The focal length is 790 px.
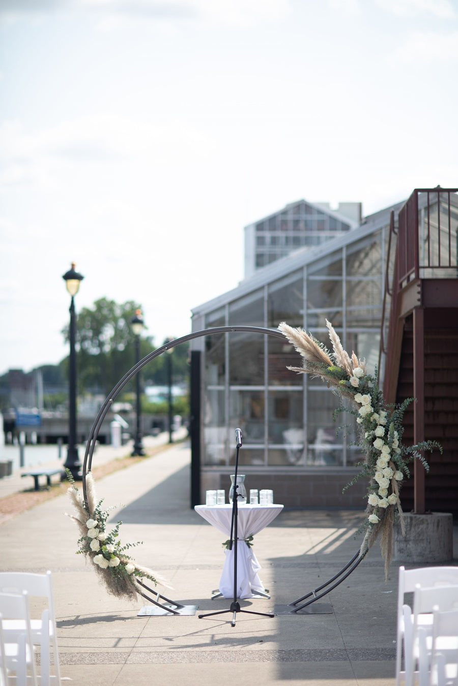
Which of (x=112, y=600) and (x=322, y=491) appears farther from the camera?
(x=322, y=491)

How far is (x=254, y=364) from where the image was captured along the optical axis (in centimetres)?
1420

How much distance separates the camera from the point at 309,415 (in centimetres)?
1415

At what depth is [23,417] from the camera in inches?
1250

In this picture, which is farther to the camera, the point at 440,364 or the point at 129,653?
the point at 440,364

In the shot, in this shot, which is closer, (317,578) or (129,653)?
(129,653)

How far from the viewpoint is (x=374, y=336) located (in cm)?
1424

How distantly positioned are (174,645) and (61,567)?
3.59 metres

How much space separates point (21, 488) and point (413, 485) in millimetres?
10001

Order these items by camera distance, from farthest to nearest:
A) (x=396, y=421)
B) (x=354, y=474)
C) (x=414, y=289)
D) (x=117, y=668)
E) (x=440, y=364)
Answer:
(x=354, y=474) → (x=440, y=364) → (x=414, y=289) → (x=396, y=421) → (x=117, y=668)

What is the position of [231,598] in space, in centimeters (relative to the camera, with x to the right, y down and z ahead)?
(2, 256, 785)

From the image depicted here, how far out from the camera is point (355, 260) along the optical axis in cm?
1442

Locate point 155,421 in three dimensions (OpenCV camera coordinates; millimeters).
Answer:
(-6805, 7229, 72688)

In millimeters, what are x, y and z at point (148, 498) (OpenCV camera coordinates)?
(-1680, 3238, 16359)

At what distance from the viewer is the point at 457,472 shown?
39.1 ft

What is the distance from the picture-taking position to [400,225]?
35.4ft

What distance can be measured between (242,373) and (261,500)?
20.6 ft

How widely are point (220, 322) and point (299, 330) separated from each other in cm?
682

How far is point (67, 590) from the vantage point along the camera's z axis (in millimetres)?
8375

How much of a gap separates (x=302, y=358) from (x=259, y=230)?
146ft

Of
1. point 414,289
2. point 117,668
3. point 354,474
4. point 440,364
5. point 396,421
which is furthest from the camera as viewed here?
point 354,474

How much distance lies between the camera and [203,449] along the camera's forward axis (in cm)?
1410

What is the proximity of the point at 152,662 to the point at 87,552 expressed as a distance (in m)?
1.67
